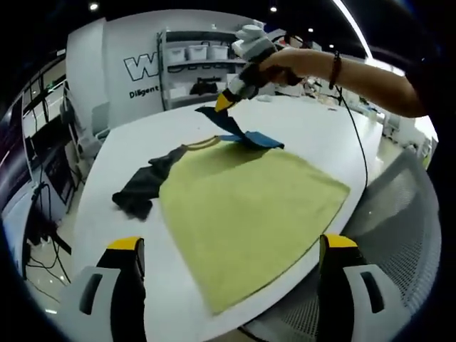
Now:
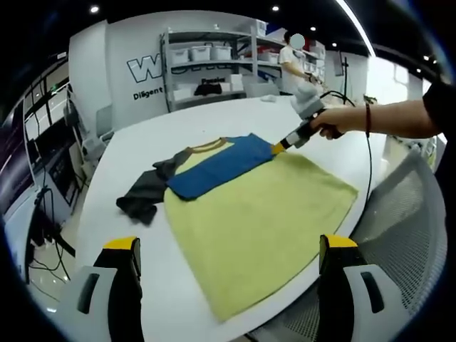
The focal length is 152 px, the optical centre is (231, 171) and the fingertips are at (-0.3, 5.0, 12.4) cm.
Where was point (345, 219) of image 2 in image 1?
[338, 215]
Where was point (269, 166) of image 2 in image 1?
[262, 162]
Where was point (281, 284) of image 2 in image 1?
[275, 276]
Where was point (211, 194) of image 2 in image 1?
[206, 189]
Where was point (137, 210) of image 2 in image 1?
[132, 205]
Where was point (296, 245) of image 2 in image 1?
[288, 239]
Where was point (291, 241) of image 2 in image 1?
[284, 234]
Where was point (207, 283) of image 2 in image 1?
[201, 276]
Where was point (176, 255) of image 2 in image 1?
[171, 248]
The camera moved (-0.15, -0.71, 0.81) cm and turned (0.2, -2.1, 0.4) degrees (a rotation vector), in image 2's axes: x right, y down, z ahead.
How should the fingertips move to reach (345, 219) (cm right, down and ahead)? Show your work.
In image 1: (338, 215)
Lens distortion: too large to triangulate
Depth by eye ≈ 21.4 cm
Right of the camera ≈ 21.6 cm
Down from the camera ≈ 9.2 cm
From the fingertips = (right, down, depth) − fingertips = (21.6, 9.2, 21.4) − (-0.3, 5.0, 12.4) = (21.9, 4.2, 9.0) cm
Between the fingers? no
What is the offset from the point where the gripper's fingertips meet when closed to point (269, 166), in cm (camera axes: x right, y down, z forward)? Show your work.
In image 1: (262, 162)
Lens distortion: small
Corrected for the turn = (262, 162) rotated by (-0.2, 2.1, -0.4) degrees = (268, 162)
Disparity in y = 162 − 166 = -4 px, too small to triangulate
Depth by eye ≈ 36.6 cm
Right of the camera ≈ 9.4 cm
Down from the camera ≈ -1.2 cm
From the fingertips = (right, down, depth) − fingertips = (9.4, -1.2, 36.6) − (-0.3, 5.0, 12.4) = (9.7, -6.2, 24.2) cm
Between the fingers? no
